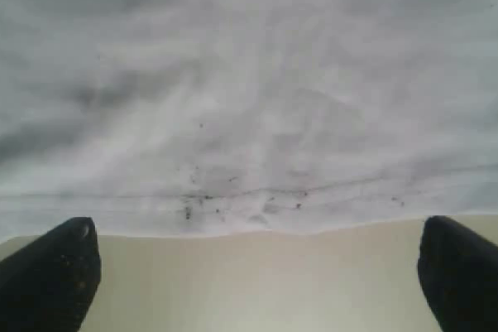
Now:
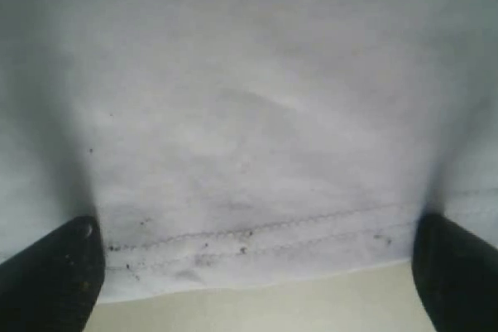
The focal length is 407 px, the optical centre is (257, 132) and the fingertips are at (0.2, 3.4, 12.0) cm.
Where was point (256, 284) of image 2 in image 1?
[305, 230]
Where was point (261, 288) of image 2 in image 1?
[309, 233]
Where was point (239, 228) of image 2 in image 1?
[297, 189]
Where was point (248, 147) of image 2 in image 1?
[312, 130]
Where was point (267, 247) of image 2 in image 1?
[316, 204]
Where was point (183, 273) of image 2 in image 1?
[254, 217]
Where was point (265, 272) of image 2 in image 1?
[313, 222]
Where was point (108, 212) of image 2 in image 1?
[207, 171]
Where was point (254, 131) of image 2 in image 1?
[317, 119]
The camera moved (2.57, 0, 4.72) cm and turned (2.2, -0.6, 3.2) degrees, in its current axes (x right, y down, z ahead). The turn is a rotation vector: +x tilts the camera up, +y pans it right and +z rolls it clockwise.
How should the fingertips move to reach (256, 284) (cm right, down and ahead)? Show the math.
Match in image 1: (305, 230)
Lens distortion: small
Without the rotation = (305, 230) rotated by (-2.2, 0.6, -3.2) degrees = (316, 244)
Parallax in x = 316 − 256 = 60 px
Pixels from centre = 316 − 257 = 59 px
Depth = (focal length × move right − pixels from centre × move ahead) / parallax = (407 × 2.57 − 59 × 4.72) / 60 = (1045.99 − 278.48) / 60 = 767.51 / 60 = 12.8 cm
Right of the camera = (x − centre x) × depth / focal length = (256 − 257) × 12.8 / 407 = 0.0 cm
Down from the camera = (y − centre y) × depth / focal length = (284 − 132) × 12.8 / 407 = 4.8 cm
From the fingertips = (right, down, depth) − fingertips = (0.0, 4.8, 12.8) − (0.2, 3.4, 12.0) = (-0.2, 1.4, 0.8) cm
Between the fingers? maybe
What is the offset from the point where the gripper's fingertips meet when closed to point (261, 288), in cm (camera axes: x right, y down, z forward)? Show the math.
Match in image 1: (309, 233)
Lens distortion: small
Without the rotation = (309, 233) rotated by (-2.2, 0.6, -3.2) degrees = (320, 247)
Parallax in x = 320 − 261 = 59 px
Pixels from centre = 320 − 257 = 63 px
Depth = (focal length × move right − pixels from centre × move ahead) / parallax = (407 × 2.57 − 63 × 4.72) / 59 = (1045.99 − 297.36) / 59 = 748.63 / 59 = 12.7 cm
Right of the camera = (x − centre x) × depth / focal length = (261 − 257) × 12.7 / 407 = 0.1 cm
Down from the camera = (y − centre y) × depth / focal length = (288 − 132) × 12.7 / 407 = 4.9 cm
From the fingertips = (right, down, depth) − fingertips = (0.1, 4.9, 12.7) − (0.2, 3.4, 12.0) = (-0.1, 1.5, 0.7) cm
Between the fingers? maybe
